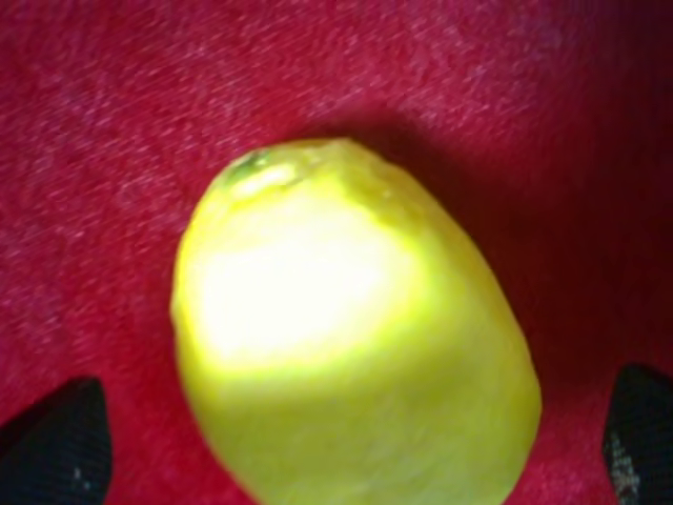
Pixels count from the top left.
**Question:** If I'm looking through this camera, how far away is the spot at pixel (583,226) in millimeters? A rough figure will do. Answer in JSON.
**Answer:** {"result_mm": 154}

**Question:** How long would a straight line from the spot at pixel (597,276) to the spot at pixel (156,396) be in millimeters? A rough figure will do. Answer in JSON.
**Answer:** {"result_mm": 112}

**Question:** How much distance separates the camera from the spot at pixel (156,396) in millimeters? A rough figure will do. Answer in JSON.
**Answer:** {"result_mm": 158}

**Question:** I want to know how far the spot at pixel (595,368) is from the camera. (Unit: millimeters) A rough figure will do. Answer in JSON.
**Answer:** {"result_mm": 163}

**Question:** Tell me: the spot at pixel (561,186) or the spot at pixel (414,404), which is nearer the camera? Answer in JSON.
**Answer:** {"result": "spot at pixel (414,404)"}

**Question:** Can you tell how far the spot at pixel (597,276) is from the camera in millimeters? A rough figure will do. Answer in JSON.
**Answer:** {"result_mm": 157}

